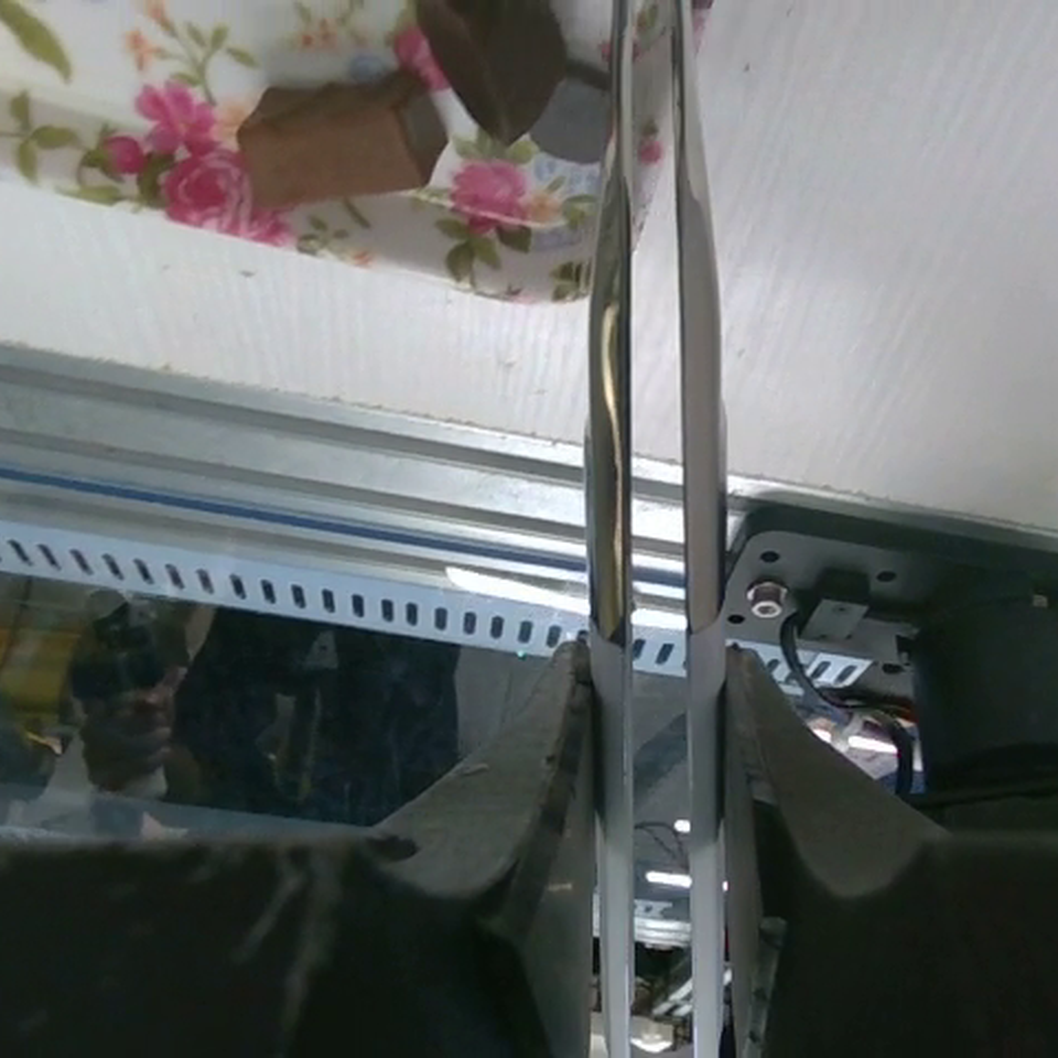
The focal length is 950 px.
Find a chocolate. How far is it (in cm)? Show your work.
Pixel: (338, 142)
Opposite edges: (242, 153), (441, 125)
Size in pixels = √((441 − 242)² + (153 − 125)²) = 201 px
Physical size ≈ 3.8 cm
Depth = focal length × physical size / size in pixels = 950 × 3.8 / 201 = 18.0 cm
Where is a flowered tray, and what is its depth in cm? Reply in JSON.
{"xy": [98, 89], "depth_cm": 19.0}
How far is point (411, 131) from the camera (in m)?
0.18
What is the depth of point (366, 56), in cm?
18.2
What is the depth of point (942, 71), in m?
0.18
